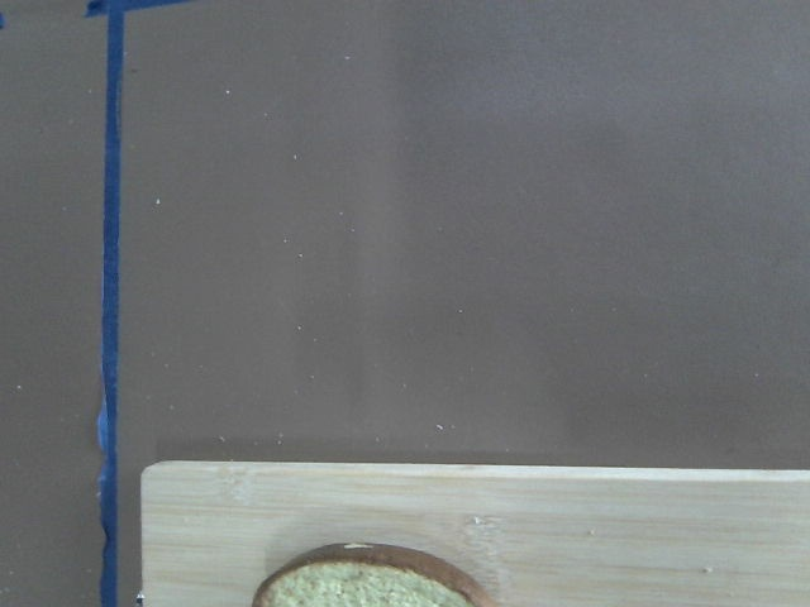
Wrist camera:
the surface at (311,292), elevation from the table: 0 cm.
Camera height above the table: 27 cm.
